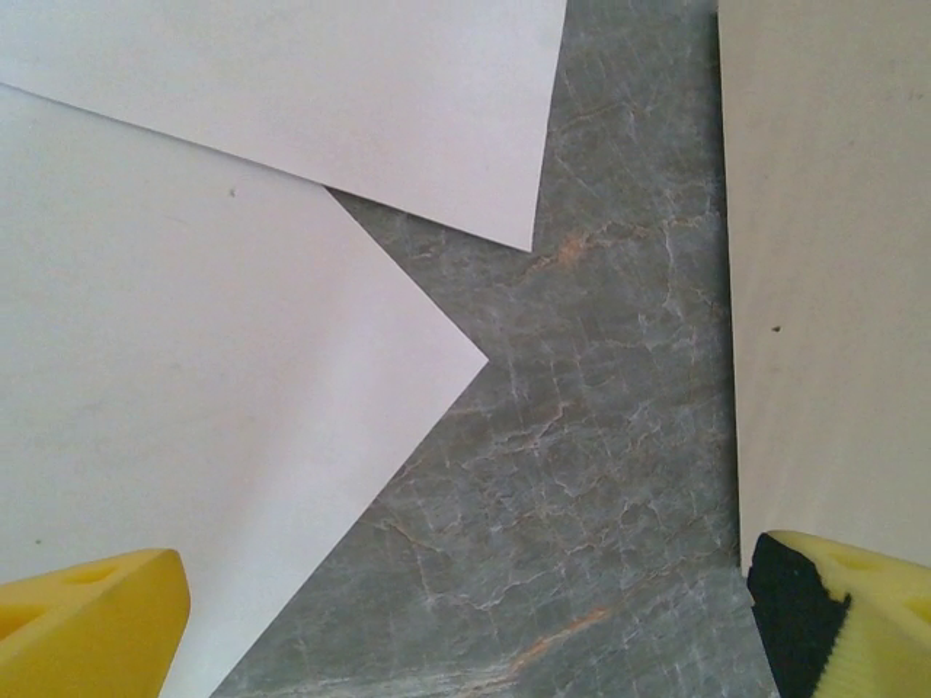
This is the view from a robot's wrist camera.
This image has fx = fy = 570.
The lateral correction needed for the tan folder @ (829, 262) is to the right.
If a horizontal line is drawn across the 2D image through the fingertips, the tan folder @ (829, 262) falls above it.
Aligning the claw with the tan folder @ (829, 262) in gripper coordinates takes 22 centimeters to the right and 3 centimeters down.
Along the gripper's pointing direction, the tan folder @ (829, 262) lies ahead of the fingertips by 26 centimeters.
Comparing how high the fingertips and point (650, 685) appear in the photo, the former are higher.
